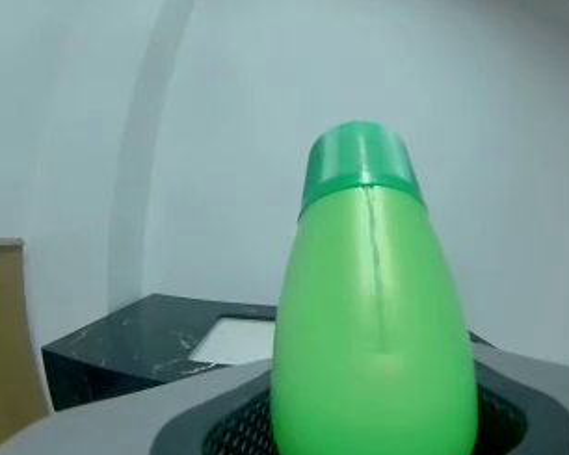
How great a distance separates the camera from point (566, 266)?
868 mm

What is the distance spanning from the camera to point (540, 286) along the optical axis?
88.0 cm

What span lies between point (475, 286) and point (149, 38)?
141.3 centimetres

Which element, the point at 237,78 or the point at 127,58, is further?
the point at 237,78

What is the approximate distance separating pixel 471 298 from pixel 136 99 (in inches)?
52.24

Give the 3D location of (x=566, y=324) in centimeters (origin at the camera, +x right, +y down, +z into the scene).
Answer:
(128.2, 50.8, 87.7)

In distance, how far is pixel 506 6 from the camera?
2.764 ft

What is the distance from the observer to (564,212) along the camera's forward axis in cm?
86.0

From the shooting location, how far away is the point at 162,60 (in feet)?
2.823

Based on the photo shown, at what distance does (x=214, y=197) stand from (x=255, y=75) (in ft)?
1.472

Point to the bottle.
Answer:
(372, 363)

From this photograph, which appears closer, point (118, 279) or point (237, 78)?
point (118, 279)

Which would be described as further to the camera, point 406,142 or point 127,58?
point 406,142

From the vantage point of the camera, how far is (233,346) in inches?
26.16

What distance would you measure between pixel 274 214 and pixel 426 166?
0.566 meters

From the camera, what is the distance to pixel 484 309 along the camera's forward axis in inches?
35.42

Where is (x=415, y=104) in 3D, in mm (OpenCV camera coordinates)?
(467, -456, 893)

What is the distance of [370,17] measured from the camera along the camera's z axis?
2.929ft
